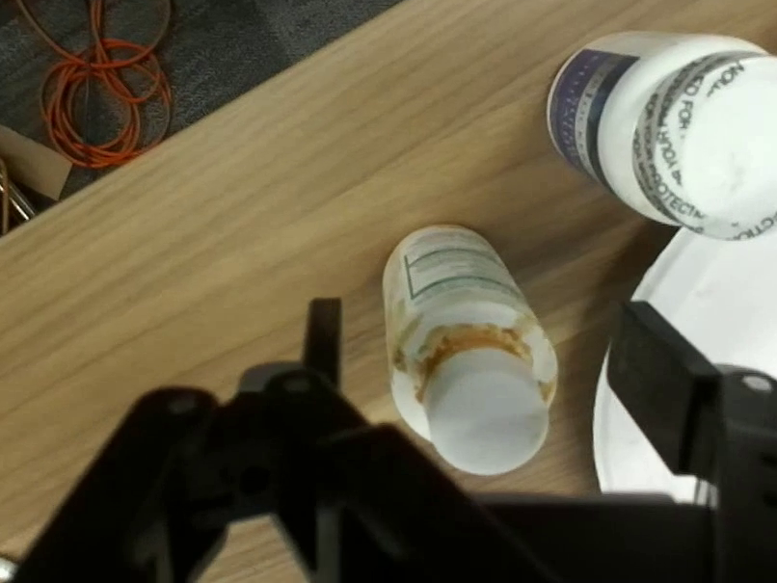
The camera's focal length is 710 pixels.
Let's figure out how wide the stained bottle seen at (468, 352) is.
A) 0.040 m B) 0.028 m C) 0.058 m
A
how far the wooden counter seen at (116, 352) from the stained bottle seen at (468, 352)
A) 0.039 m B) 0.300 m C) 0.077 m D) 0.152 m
D
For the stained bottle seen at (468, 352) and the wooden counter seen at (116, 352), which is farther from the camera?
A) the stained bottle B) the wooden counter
B
